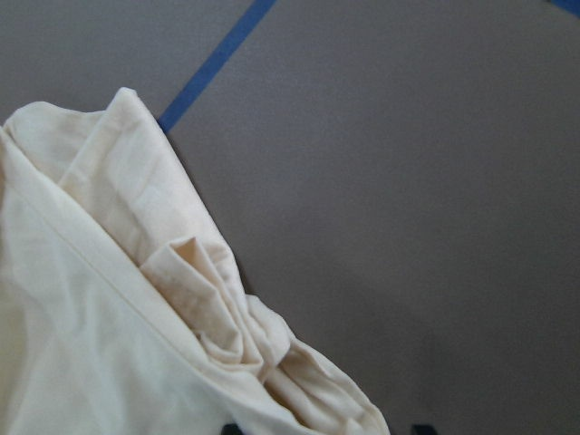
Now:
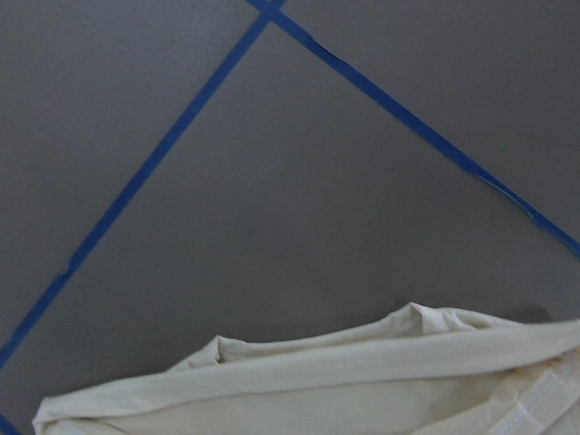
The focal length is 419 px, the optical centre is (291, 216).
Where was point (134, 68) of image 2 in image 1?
out of view
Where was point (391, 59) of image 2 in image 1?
out of view
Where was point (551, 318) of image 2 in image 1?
out of view
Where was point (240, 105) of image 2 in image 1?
[304, 27]
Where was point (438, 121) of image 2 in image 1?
out of view
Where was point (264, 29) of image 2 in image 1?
out of view
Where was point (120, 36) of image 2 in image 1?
out of view
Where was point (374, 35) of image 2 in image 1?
out of view
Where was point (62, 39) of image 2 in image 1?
out of view
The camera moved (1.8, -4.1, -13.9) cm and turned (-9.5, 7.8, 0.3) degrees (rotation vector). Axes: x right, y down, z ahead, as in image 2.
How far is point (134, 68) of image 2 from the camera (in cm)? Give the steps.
Match in image 1: out of view, so can't triangulate
Depth ≈ 33.9 cm
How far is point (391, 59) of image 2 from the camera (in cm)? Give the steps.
Match in image 1: out of view, so can't triangulate
Depth ≈ 32.0 cm
